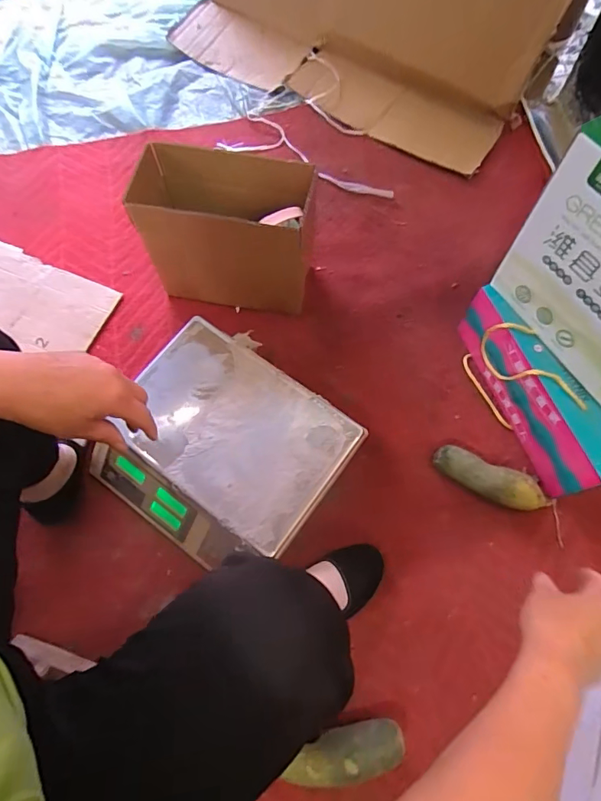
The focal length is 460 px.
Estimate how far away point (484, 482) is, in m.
0.699
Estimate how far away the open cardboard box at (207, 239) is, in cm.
79.0
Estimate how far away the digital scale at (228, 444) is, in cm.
71.8
